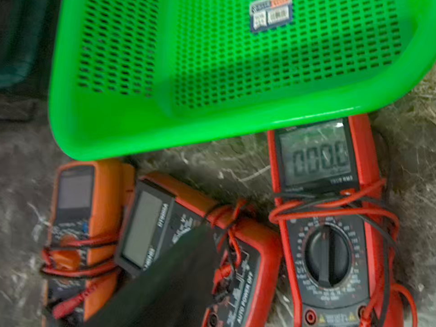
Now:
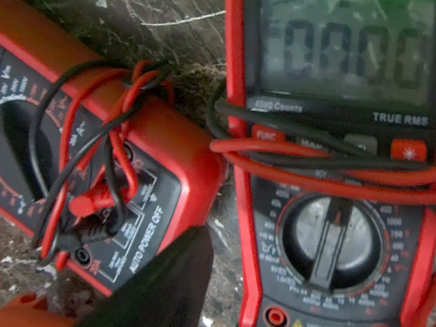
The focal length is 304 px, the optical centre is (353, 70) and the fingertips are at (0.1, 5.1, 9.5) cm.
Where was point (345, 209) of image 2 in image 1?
[327, 231]
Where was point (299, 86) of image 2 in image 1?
[301, 179]
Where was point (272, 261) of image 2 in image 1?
[303, 277]
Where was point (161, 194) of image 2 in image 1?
[251, 264]
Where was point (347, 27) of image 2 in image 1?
[314, 148]
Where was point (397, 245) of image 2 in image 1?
[356, 247]
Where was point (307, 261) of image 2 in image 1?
[318, 271]
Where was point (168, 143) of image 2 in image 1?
[253, 234]
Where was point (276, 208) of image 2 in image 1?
[300, 244]
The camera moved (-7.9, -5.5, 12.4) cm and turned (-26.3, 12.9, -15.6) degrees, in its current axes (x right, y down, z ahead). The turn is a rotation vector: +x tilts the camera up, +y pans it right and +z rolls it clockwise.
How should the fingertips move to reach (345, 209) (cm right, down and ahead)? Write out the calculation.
In image 1: (327, 231)
Lens distortion: small
Corrected for the turn = (327, 231) rotated by (26.3, -12.9, 15.6) degrees = (240, 63)
Parallax in y = 63 - 209 = -146 px
Pixels from centre = 63 - 70 = -7 px
Depth = (focal length * move down - pixels from centre * move ahead) / parallax = (304 * (-5.5) - (-7) * 12.4) / (-146) = (-1672 - (-86.8)) / (-146) = -1585.2 / (-146) = 10.9 cm
Right of the camera ~ -0.3 cm
Down from the camera ~ 4.6 cm
From the fingertips = (right, down, depth) - fingertips = (-0.3, 4.6, 10.9) - (0.1, 5.1, 9.5) = (-0.4, -0.5, 1.4) cm
Would the fingertips close on that exact spot? maybe
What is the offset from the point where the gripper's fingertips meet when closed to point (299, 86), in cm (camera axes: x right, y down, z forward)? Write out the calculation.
In image 1: (301, 179)
Lens distortion: small
Corrected for the turn = (301, 179) rotated by (26.3, -12.9, 15.6) degrees = (221, 10)
Parallax in x = 221 - 299 = -78 px
Pixels from centre = 221 - 353 = -132 px
Depth = (focal length * move right - pixels from centre * move ahead) / parallax = (304 * (-7.9) - (-132) * 12.4) / (-78) = (-2401.6 - (-1636.8)) / (-78) = -764.8 / (-78) = 9.8 cm
Right of the camera = (x - centre x) * depth / focal length = (299 - 353) * 9.8 / 304 = -1.7 cm
Down from the camera = (y - centre y) * depth / focal length = (86 - 70) * 9.8 / 304 = 0.5 cm
From the fingertips = (right, down, depth) - fingertips = (-1.7, 0.5, 9.8) - (0.1, 5.1, 9.5) = (-1.8, -4.6, 0.3) cm
Would the fingertips close on that exact spot? no
